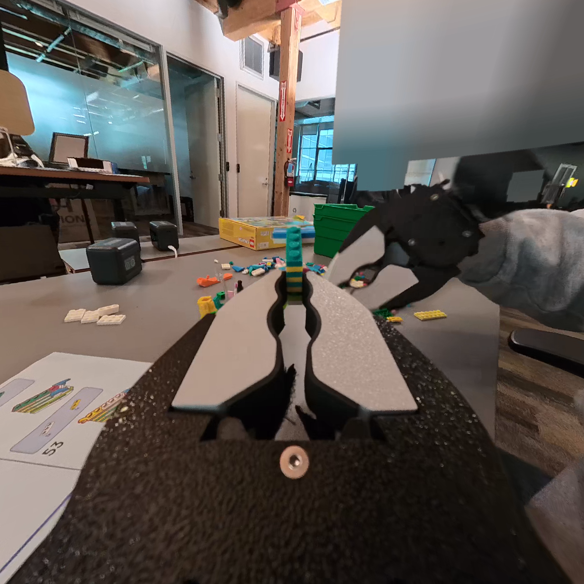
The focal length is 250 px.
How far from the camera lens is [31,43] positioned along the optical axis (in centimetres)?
244.3

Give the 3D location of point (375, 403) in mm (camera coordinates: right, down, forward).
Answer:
(22, 29, 64)

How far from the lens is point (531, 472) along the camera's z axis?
29.2cm

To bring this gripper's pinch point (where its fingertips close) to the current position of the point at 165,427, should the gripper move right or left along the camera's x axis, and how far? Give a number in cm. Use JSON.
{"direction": "left", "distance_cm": 3.1}

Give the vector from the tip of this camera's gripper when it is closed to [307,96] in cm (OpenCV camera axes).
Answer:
(28.8, -358.6, 436.4)

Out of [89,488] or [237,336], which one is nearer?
[89,488]

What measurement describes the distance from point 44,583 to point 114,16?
4585mm

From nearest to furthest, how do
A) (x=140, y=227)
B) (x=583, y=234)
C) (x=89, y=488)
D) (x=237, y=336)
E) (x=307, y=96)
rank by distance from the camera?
(x=89, y=488), (x=237, y=336), (x=583, y=234), (x=140, y=227), (x=307, y=96)

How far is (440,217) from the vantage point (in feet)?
0.677

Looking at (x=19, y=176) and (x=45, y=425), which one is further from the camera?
(x=19, y=176)

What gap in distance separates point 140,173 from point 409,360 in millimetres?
4386

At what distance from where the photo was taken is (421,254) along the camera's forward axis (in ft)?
0.684

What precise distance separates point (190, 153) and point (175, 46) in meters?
1.502

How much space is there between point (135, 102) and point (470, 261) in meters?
4.416

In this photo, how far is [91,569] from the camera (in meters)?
0.037

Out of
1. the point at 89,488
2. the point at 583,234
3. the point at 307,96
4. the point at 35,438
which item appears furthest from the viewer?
the point at 307,96

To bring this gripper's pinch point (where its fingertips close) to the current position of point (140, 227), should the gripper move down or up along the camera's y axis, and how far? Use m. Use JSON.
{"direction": "up", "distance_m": 1.027}

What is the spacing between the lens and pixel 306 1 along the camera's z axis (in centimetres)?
288.1

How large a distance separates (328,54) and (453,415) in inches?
226.53

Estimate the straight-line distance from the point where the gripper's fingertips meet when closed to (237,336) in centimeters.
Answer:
6.7

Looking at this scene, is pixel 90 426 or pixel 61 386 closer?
pixel 90 426

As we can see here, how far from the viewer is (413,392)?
0.220 ft

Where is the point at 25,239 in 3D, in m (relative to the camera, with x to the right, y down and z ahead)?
(-0.486, -0.095, 0.447)

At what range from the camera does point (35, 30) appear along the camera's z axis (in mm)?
2441

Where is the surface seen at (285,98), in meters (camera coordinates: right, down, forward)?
(-0.085, -2.636, 3.341)

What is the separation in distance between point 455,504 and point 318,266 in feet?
1.645

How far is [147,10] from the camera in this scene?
115.92 inches
